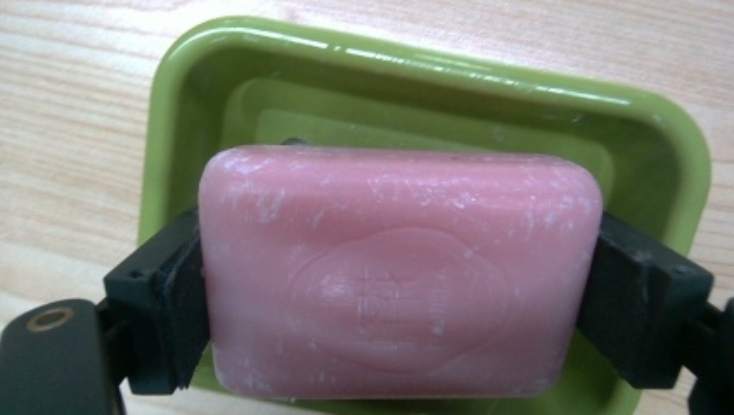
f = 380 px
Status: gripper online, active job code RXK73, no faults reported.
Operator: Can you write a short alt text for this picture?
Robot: A gripper holds a pink bar of soap over a green tray on a pale wooden surface.
Operator: Please report the distance between the lens and the point at [193, 322].
Robot: Roughly 6.9 centimetres from the viewpoint.
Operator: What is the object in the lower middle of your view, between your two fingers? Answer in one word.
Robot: Soap
Operator: How far away from the viewer does the pink soap at [399, 274] sit?
Robot: Roughly 6.7 centimetres.
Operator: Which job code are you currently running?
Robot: The active job code is RXK73.
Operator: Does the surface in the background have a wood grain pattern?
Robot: Yes, the background surface shows a light wood grain.
